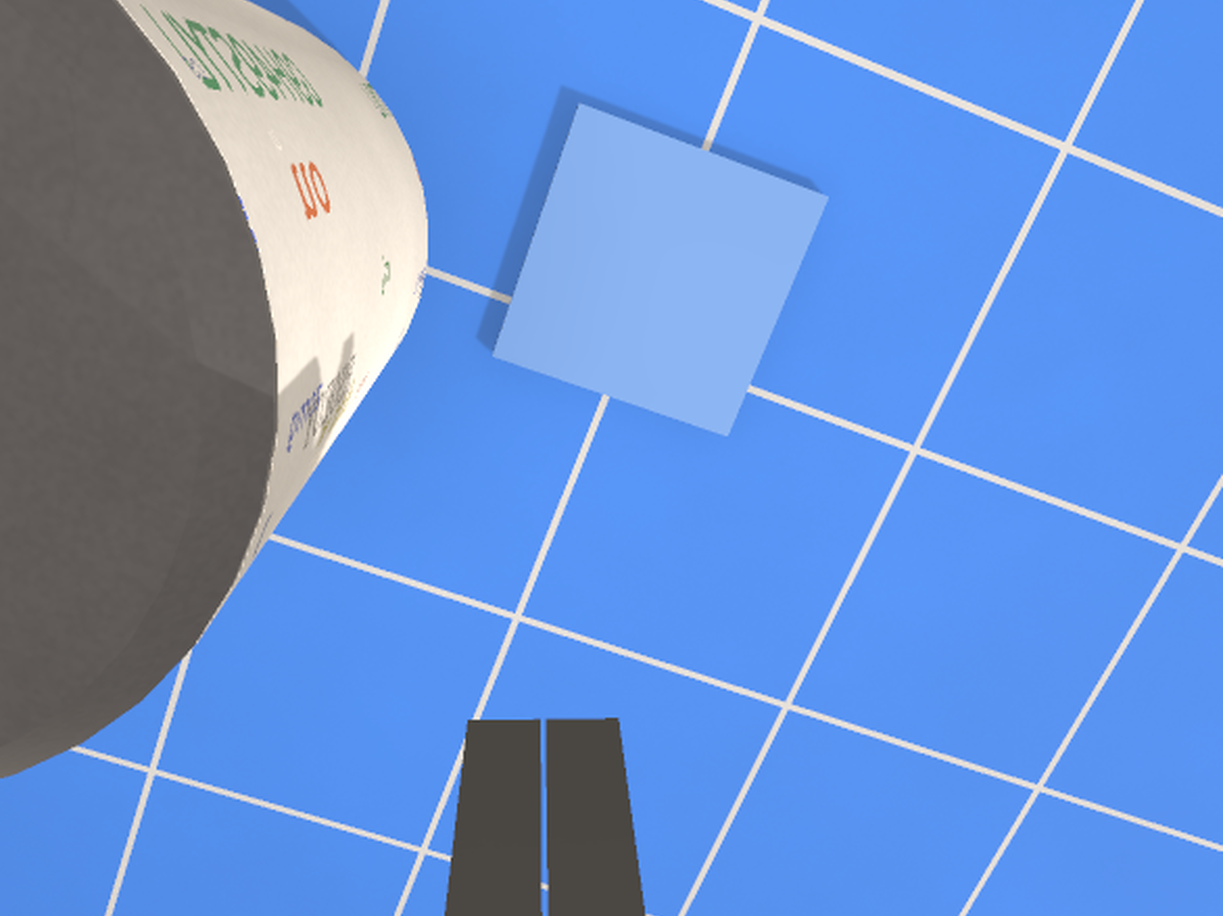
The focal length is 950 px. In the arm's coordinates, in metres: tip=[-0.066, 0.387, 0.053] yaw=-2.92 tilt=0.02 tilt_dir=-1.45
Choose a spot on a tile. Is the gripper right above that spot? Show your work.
Tile: at (656, 272)
Going straight down, the gripper lands at: (541, 610)
Offset right in the image ≈ 0.020 m
Offset up in the image ≈ 0.068 m
Image right, in the arm's axes = (cos(yaw), sin(yaw)) = (cos(-2.92), sin(-2.92)) = (-0.976, -0.220)
Image up, in the arm's axes = (-sin(yaw), cos(yaw)) = (0.220, -0.976)
Move = offset right · image right + offset up · image up = 0.020 · (-0.976, -0.220) + 0.068 · (0.220, -0.976) = (-0.005, -0.071) m
Goal = tip + move = (-0.066, 0.387) + (-0.005, -0.071) = (-0.071, 0.316) m
Distance to move = √((-0.005)² + (-0.071)²) = 0.071 m
Lined up (within 0.02 m)? 0.071 ≥ 0.02, so no
